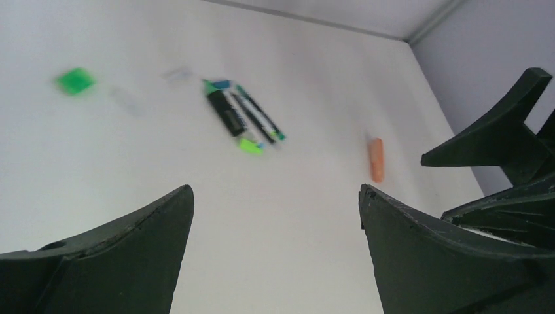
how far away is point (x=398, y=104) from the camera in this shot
I'd estimate 639 mm.
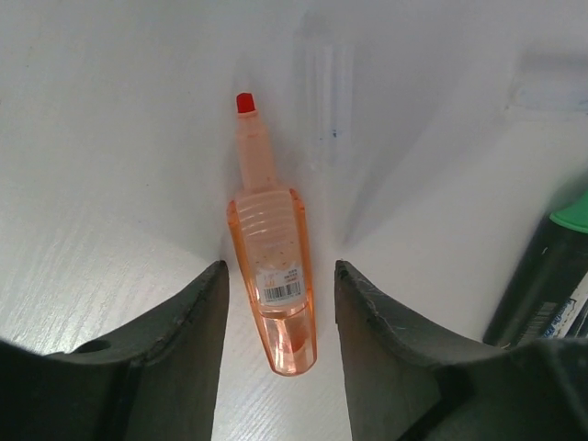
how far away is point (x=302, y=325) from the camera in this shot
I'd estimate 154 mm.
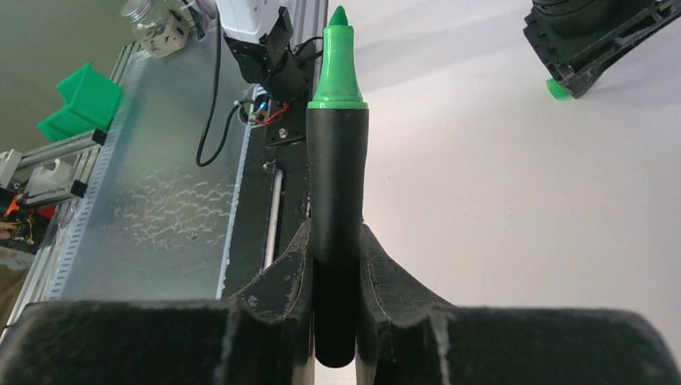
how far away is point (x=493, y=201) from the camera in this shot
I'd estimate 398 mm.
